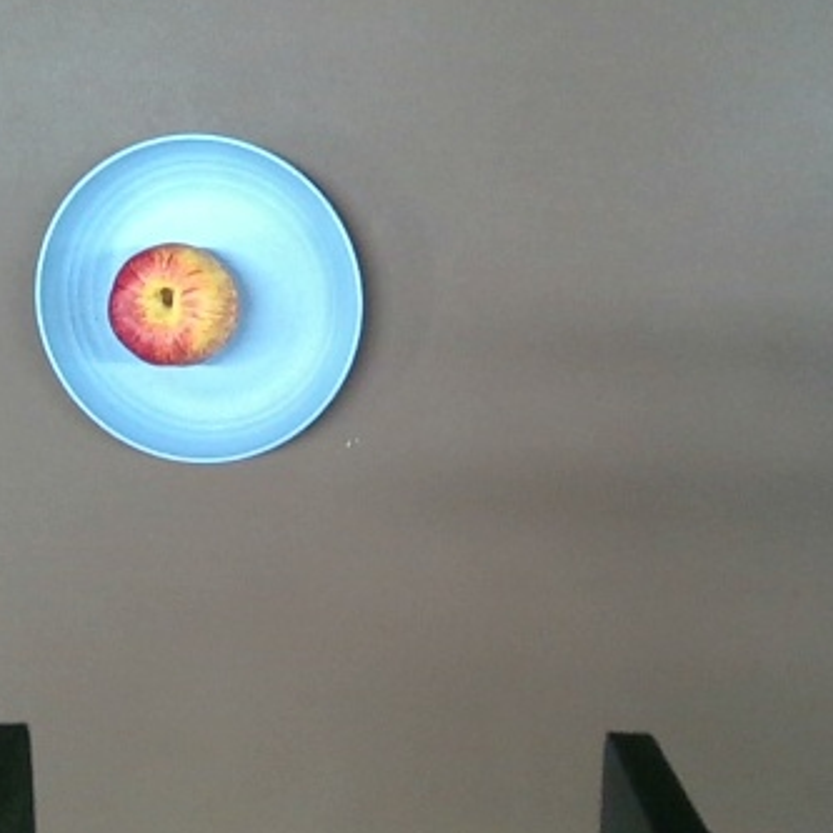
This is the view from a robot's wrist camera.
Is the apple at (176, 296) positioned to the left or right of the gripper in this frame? Confirmed: left.
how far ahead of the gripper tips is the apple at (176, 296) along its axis The apple at (176, 296) is 395mm ahead.
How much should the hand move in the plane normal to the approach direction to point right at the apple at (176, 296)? Move the gripper 106mm to the left and 99mm up.
